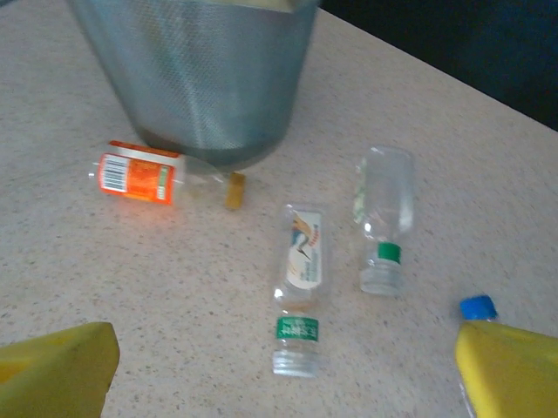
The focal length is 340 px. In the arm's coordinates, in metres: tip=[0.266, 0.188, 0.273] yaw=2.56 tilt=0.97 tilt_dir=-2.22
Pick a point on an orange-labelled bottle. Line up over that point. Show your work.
Orange-labelled bottle: pixel (140, 174)
Spot straight below the gripper: (255, 383)
Offset right in the picture ≈ -0.124 m
Offset up in the picture ≈ 0.187 m
Picture right, in the arm's axes = (cos(yaw), sin(yaw)) = (cos(2.56), sin(2.56)) = (-0.836, 0.549)
Picture up, in the arm's axes = (-sin(yaw), cos(yaw)) = (-0.549, -0.836)
Move = offset right × picture right + offset up × picture up = -0.124 × (-0.836, 0.549) + 0.187 × (-0.549, -0.836) = (0.001, -0.224) m
Goal = tip + move = (0.266, 0.188) + (0.001, -0.224) = (0.267, -0.036) m
Length of the move = √(0.001² + (-0.224)²) = 0.224 m
Lined up already (within 0.02 m)? 0.224 ≥ 0.02, so no
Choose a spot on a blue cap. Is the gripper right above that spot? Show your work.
Blue cap: pixel (479, 306)
Spot straight below the gripper: (255, 383)
Offset right in the picture ≈ 0.218 m
Offset up in the picture ≈ 0.067 m
Picture right, in the arm's axes = (cos(yaw), sin(yaw)) = (cos(2.56), sin(2.56)) = (-0.836, 0.549)
Picture up, in the arm's axes = (-sin(yaw), cos(yaw)) = (-0.549, -0.836)
Move = offset right × picture right + offset up × picture up = 0.218 × (-0.836, 0.549) + 0.067 × (-0.549, -0.836) = (-0.219, 0.064) m
Goal = tip + move = (0.266, 0.188) + (-0.219, 0.064) = (0.047, 0.252) m
Length of the move = √((-0.219)² + 0.064²) = 0.228 m
Lined up (within 0.02 m)? 0.228 ≥ 0.02, so no
